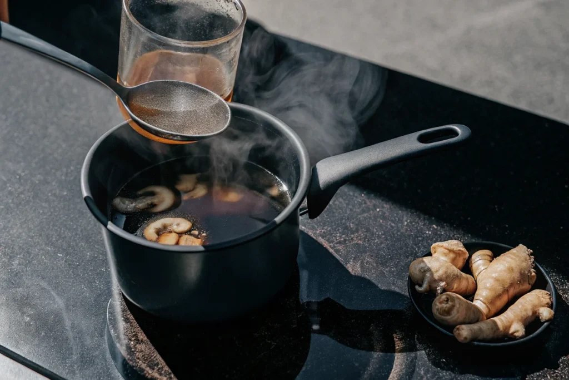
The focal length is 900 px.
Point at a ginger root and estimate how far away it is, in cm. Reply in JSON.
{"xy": [509, 319], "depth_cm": 69.1}
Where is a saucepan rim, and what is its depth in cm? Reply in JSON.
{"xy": [217, 245], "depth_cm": 61.6}
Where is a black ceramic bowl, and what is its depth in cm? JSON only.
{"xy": [448, 330], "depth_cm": 69.6}
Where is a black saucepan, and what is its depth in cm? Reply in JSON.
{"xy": [240, 257], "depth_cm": 63.2}
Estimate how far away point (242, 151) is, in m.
0.77
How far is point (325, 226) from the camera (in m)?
0.80
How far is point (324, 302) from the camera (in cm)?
73.4
